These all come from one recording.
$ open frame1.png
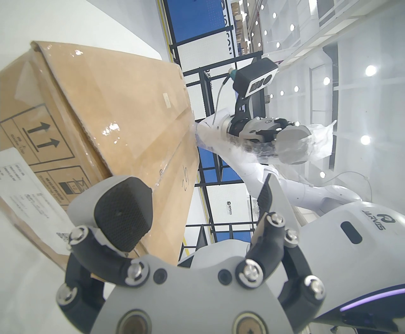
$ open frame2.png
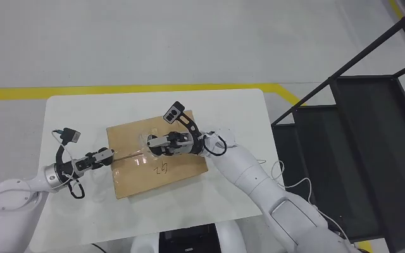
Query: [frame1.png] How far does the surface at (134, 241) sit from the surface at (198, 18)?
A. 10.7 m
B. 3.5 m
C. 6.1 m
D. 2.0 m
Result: B.
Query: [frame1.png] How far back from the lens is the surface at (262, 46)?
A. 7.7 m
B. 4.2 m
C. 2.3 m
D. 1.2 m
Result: B.
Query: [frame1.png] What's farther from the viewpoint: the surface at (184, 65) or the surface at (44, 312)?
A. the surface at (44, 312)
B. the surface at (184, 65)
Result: B.
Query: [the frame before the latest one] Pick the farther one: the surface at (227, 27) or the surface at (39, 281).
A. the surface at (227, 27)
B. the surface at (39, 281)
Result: A.
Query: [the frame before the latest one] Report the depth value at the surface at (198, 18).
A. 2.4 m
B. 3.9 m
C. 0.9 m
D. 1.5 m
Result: A.
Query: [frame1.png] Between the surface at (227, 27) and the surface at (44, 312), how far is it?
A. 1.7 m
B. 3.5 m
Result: B.
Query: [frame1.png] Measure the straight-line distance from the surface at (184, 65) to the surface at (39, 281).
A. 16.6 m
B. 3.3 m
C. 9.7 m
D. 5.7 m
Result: B.
